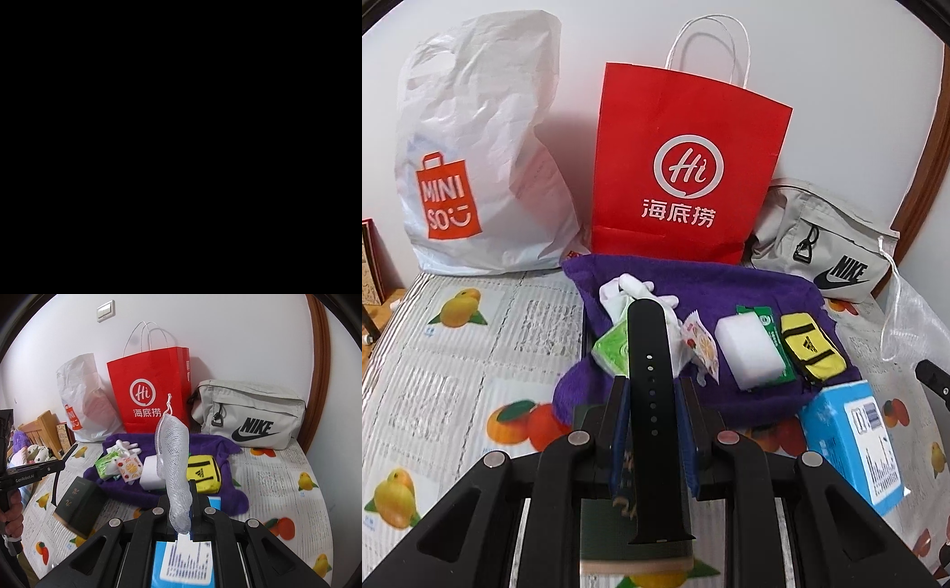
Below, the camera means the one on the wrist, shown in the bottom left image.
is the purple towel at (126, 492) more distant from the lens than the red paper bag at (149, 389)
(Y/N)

N

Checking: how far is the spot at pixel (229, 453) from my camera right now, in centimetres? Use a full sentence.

Seen from the camera, the spot at pixel (229, 453) lies at a depth of 36.7 centimetres.

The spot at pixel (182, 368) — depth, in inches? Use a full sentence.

The camera is separated from the spot at pixel (182, 368) by 13.0 inches.

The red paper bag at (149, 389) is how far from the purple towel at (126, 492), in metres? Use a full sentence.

The real-world distance between the purple towel at (126, 492) and the red paper bag at (149, 389) is approximately 0.274 metres.

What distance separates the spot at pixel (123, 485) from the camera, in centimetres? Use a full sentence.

The distance between the lens and the spot at pixel (123, 485) is 30.2 centimetres.

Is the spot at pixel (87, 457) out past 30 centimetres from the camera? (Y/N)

Y

